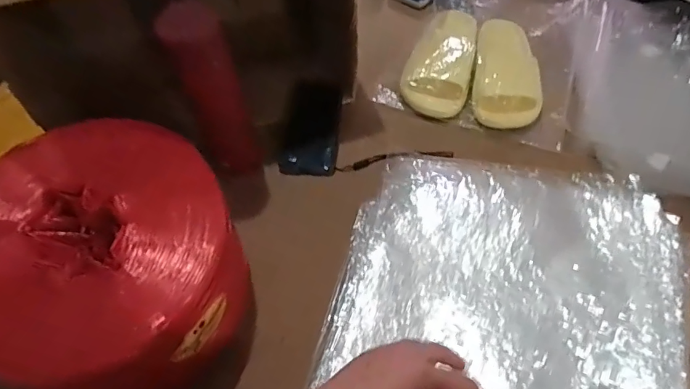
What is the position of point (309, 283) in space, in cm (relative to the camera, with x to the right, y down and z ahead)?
(-5.5, 13.9, 73.8)

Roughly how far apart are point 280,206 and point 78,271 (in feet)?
0.96

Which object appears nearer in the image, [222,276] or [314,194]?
[222,276]

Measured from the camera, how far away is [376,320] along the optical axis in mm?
489

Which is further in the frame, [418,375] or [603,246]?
[603,246]

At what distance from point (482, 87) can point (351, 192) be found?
0.25 metres

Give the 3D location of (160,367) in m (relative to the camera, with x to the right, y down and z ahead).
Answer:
(-0.164, 0.154, 0.429)

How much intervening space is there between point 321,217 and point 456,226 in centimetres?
25.2

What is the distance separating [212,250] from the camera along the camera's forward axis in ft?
1.50

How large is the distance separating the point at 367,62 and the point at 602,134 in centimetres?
37.1

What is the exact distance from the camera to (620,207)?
0.52m

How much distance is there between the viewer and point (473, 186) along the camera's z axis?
558 mm

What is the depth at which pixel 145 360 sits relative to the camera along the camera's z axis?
16.25 inches

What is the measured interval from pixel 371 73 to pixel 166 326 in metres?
0.50

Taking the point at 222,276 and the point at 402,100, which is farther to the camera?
the point at 402,100

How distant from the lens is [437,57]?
729 mm

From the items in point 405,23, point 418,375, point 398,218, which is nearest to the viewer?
point 418,375

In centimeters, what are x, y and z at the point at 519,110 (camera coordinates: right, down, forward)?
(25.7, -12.4, 68.5)

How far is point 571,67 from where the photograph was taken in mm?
743

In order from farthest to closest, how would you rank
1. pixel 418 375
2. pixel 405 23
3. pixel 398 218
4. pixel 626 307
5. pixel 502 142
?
pixel 405 23 > pixel 502 142 > pixel 398 218 > pixel 626 307 > pixel 418 375

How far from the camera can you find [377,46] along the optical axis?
0.80m

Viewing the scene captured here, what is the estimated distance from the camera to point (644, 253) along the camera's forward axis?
490 mm

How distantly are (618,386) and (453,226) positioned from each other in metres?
0.22
